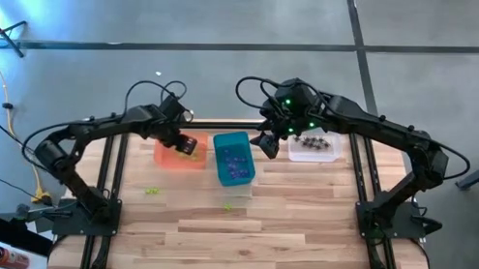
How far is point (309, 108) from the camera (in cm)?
69.3
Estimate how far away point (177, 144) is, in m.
1.010
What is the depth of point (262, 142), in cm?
75.2
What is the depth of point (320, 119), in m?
0.681
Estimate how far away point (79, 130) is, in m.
0.706
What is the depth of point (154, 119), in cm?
85.1
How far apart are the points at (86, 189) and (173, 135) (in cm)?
30.3
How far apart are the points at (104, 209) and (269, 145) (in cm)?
54.5
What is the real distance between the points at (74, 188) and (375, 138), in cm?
74.8
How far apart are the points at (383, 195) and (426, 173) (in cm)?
25.2
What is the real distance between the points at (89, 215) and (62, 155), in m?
0.318
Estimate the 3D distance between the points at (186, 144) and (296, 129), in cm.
38.1
